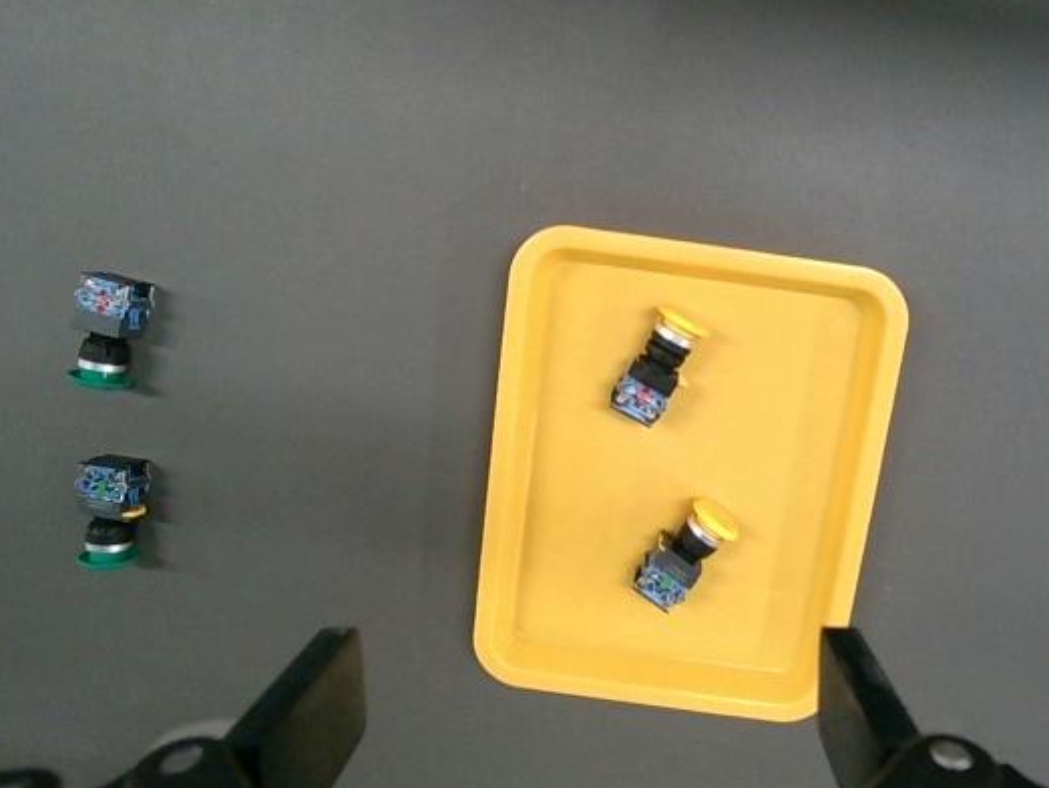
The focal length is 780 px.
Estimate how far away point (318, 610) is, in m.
0.59
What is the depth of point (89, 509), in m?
0.56
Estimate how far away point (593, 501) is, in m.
0.57
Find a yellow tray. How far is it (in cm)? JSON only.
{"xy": [774, 429], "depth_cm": 55.5}
